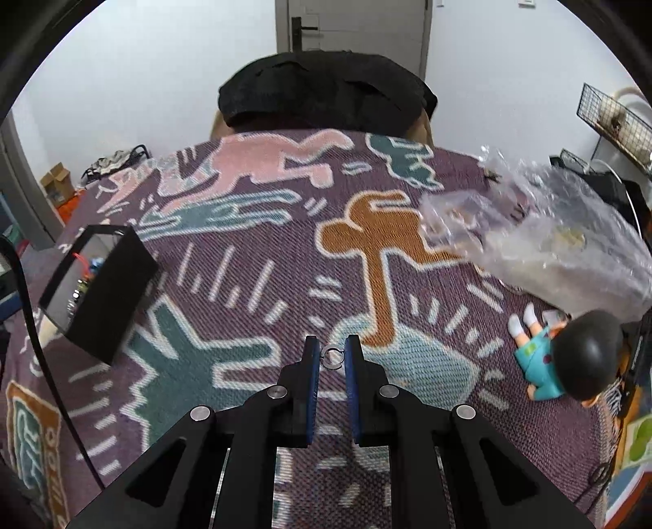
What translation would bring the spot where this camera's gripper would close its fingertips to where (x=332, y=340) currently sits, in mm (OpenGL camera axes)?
(1, -6, -46)

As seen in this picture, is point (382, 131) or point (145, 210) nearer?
point (145, 210)

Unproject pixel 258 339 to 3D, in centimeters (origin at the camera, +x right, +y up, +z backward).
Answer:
(-5.2, -4.4, -17.5)

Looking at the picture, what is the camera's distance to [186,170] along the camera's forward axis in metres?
0.328

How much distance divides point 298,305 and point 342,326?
38 millimetres

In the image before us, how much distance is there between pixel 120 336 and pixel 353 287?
8.58 inches

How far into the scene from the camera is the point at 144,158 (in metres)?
1.279

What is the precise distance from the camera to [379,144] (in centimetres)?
32.6

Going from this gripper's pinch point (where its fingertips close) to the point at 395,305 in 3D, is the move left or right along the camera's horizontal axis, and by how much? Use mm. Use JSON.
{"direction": "right", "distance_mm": 51}

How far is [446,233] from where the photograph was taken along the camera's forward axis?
19.8 centimetres

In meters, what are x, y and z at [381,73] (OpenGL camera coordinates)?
(0.111, 0.445, -0.394)

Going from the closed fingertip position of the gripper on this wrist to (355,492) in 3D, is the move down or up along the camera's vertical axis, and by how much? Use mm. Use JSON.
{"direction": "down", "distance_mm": 93}

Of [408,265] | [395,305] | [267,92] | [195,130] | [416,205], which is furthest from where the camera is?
[195,130]

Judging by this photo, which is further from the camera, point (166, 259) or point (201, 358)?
point (166, 259)

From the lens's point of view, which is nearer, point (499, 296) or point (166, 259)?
point (499, 296)

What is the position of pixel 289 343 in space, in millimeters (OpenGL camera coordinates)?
(-29, -45, -174)

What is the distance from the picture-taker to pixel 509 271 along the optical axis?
0.512ft

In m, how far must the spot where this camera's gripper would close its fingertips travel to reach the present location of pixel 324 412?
0.051

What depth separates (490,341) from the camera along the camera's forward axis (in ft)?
0.559

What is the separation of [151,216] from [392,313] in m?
0.321

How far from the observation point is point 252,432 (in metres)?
0.055

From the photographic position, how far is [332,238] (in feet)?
0.770

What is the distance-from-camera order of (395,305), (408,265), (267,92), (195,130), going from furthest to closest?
(195,130)
(267,92)
(408,265)
(395,305)

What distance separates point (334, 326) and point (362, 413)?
0.374ft

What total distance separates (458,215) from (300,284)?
0.552 ft

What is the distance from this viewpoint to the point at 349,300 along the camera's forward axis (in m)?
0.196

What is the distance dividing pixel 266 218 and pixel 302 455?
219 mm
